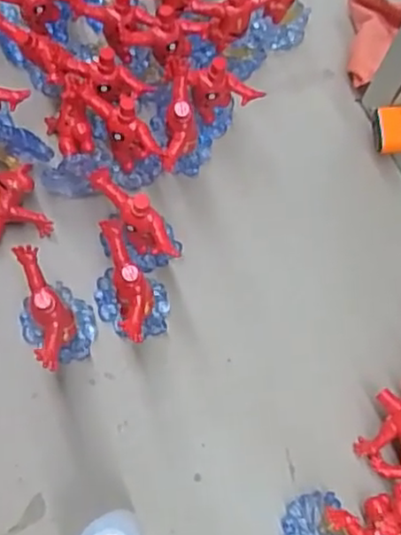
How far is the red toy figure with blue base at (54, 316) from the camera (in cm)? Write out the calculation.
Opposite edges: (23, 245), (70, 363)
Real size: about 5.4 cm
Apparent size = sqrt((70 - 23)^2 + (363 - 245)^2) = 127 px
Focal length: about 660 px
Distance from the camera = focal length * real size / apparent size = 660 * 5.4 / 127 = 28.1 cm
